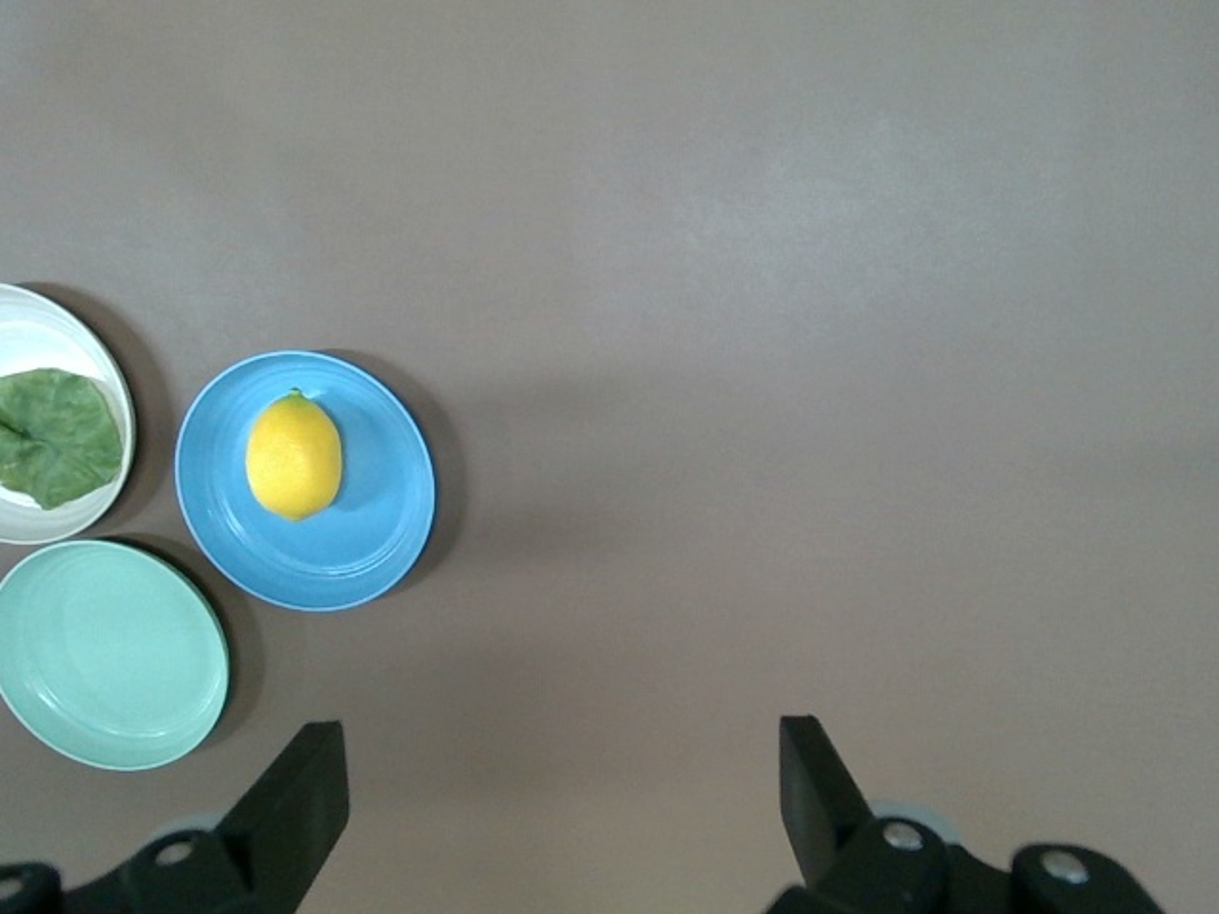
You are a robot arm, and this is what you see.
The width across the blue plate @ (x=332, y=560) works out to 19.6 centimetres.
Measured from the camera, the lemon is 49.6 centimetres away.
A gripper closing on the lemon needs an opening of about 6.7 centimetres.
